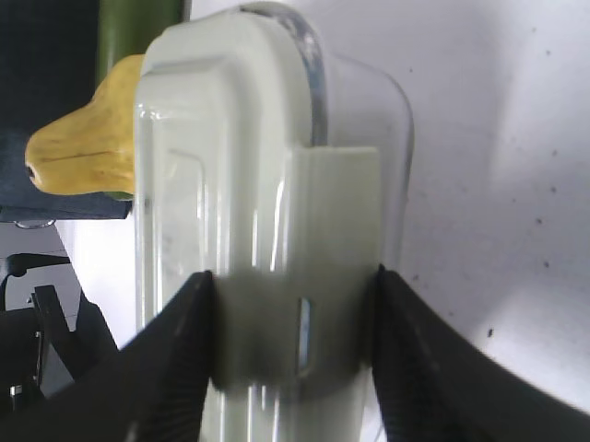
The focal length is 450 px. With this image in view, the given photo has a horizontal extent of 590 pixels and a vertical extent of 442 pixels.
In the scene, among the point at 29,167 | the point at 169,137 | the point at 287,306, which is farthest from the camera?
the point at 29,167

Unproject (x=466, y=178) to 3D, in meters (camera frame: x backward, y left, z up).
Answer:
(-0.129, -0.048, 0.007)

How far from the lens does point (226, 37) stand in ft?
0.35

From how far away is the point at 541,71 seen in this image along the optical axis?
111mm

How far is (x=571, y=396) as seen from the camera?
11.1 cm

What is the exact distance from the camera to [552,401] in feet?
0.21

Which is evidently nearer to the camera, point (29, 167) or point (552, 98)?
point (552, 98)

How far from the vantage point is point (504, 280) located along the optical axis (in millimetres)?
122

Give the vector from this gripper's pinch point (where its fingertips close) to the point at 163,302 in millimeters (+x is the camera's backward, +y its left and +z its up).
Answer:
(-23, 41, -6)

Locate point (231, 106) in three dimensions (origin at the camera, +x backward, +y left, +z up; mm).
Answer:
(-100, 14, 22)

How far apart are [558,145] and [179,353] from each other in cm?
9.7

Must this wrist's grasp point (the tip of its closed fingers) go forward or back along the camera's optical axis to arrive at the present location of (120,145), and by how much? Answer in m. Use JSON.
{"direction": "forward", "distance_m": 0.062}

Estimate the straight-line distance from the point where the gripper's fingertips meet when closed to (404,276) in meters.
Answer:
0.05

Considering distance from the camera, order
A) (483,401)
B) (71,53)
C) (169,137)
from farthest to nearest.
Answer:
(71,53), (169,137), (483,401)

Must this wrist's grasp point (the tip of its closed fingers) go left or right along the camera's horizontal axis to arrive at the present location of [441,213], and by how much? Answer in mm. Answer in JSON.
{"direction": "right", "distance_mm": 44}

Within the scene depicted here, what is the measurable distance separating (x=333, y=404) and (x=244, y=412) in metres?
0.02

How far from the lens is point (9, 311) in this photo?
0.61m

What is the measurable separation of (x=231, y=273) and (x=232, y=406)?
3.3 centimetres

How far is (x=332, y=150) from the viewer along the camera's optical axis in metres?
0.09

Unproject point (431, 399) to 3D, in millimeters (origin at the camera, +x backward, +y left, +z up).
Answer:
(-71, -21, -31)

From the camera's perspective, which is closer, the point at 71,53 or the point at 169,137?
the point at 169,137

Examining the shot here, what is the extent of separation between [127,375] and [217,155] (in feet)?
0.17

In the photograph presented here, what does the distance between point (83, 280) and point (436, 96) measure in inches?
18.43

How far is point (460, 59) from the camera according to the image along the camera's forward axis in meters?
0.13

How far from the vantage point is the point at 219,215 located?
0.11 m

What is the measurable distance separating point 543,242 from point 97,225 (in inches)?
16.13

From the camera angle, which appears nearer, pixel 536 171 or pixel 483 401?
pixel 483 401
